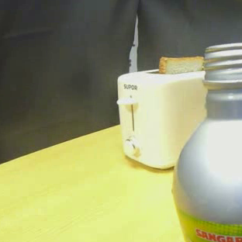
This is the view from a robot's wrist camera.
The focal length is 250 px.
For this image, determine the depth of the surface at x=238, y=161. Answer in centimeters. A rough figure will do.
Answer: around 8 centimeters
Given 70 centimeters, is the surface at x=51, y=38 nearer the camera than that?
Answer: no
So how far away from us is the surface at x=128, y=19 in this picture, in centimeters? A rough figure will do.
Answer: around 102 centimeters
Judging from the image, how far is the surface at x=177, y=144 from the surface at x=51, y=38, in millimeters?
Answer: around 740 millimeters
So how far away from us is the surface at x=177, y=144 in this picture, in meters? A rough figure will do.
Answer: around 0.43 meters
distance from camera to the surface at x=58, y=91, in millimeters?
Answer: around 972 millimeters
